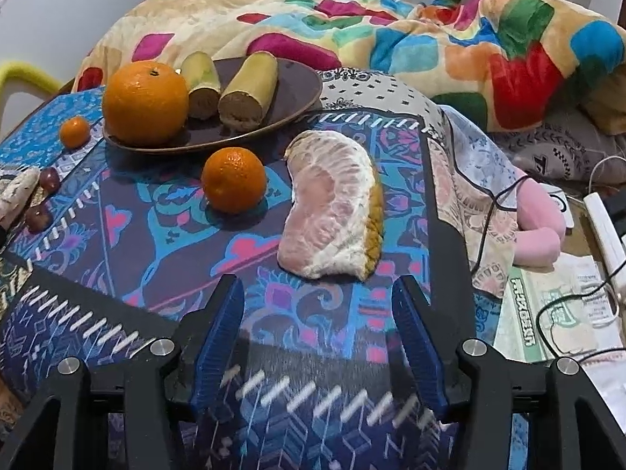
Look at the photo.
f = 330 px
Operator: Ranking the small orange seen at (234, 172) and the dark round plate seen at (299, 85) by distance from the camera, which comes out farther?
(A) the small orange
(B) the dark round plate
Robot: B
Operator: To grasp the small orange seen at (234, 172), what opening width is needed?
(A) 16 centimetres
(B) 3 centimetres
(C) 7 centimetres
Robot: B
